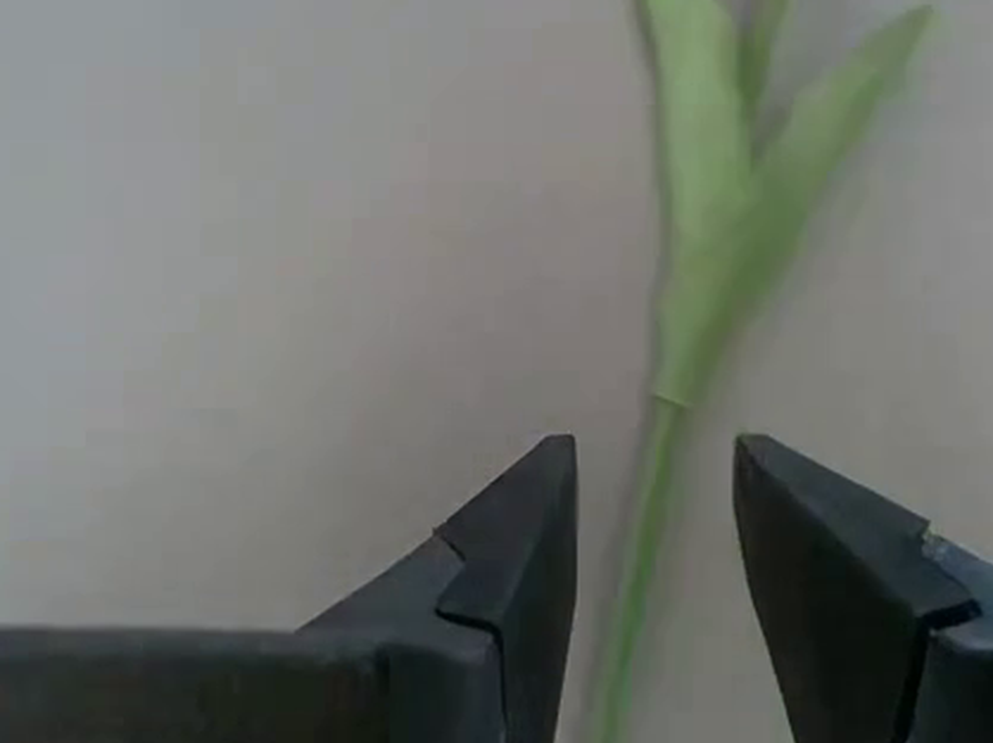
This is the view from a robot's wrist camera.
Operator: Is the stem at (x=635, y=556) at a distance of less than 80 millimetres from the tips of the gripper fingers? (yes/no)
Robot: Yes.
